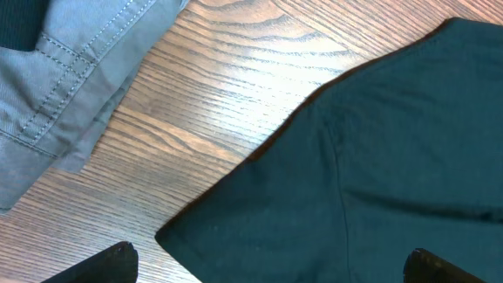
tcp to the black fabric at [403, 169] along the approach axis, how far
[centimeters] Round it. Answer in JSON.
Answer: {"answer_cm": 18}
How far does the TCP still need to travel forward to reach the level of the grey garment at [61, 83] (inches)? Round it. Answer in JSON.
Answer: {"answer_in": 4}
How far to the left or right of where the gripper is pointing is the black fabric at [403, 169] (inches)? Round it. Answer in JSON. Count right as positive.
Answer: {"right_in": 5}
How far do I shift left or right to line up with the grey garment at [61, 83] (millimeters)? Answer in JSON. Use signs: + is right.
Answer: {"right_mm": -119}
